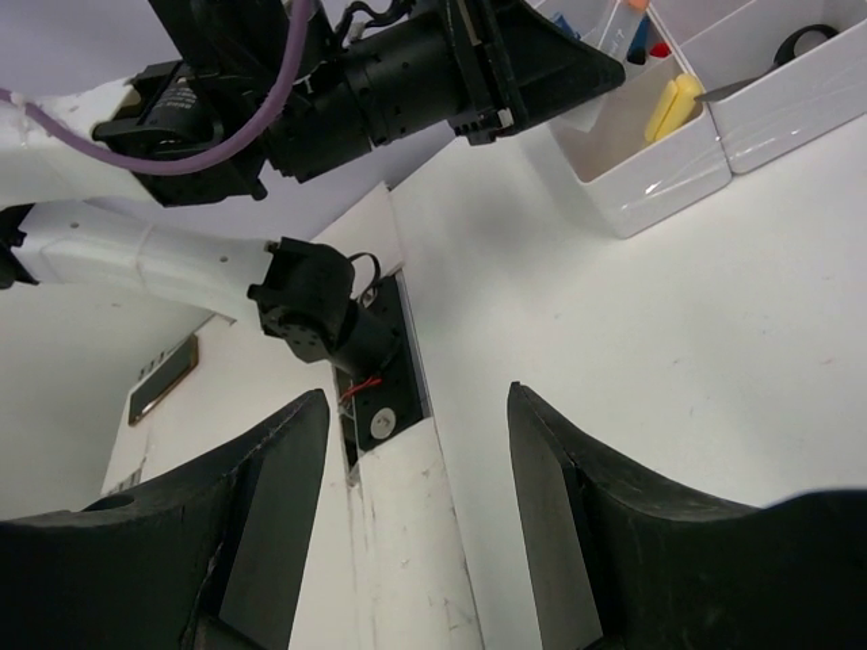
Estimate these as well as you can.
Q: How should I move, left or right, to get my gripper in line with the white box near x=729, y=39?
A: right
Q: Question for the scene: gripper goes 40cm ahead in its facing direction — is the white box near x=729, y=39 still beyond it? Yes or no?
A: No.
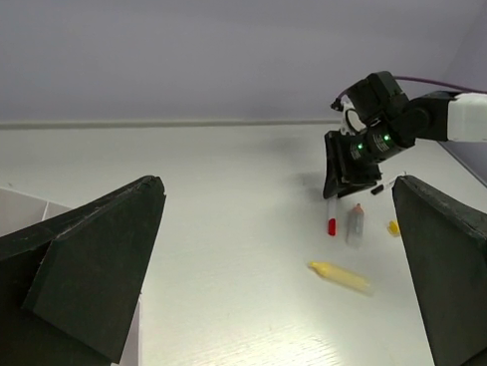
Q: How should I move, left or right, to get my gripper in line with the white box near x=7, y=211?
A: left
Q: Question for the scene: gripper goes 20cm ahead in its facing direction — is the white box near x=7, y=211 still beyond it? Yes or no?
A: No.
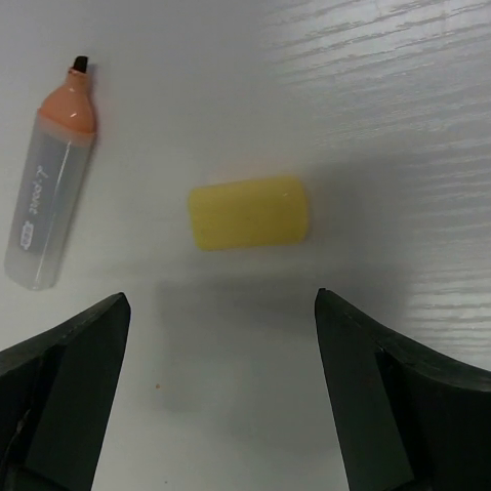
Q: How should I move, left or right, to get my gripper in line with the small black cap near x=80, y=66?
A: left
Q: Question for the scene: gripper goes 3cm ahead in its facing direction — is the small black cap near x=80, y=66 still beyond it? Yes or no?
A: Yes.
